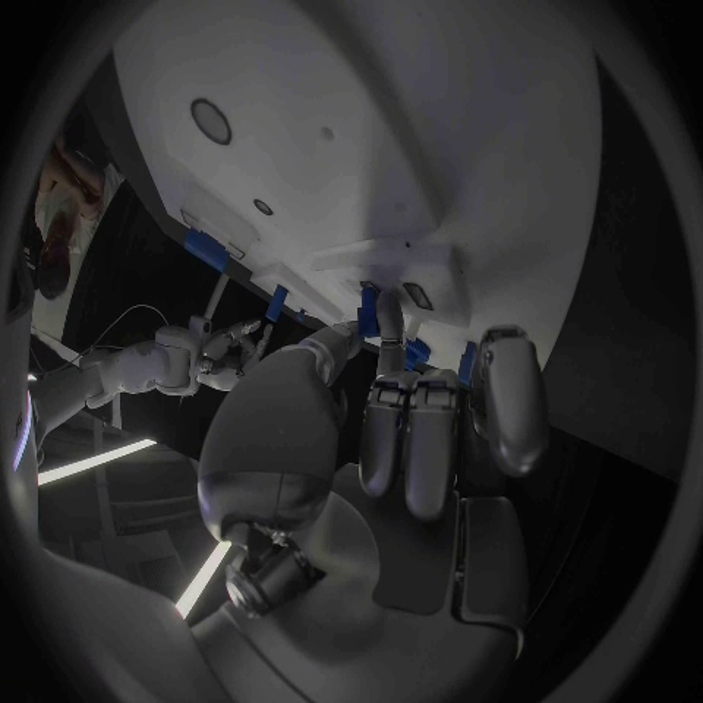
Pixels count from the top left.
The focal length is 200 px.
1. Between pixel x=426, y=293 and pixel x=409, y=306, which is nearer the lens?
Pixel x=426, y=293.
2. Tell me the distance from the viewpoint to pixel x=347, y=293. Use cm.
16.3 cm.
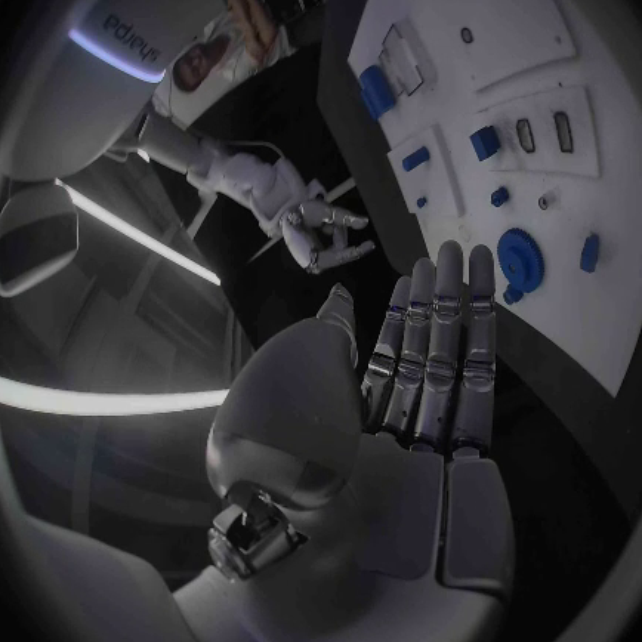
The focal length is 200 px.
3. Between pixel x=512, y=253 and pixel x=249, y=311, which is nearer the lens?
Pixel x=512, y=253.
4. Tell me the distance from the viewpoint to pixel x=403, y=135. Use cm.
25.3 cm.
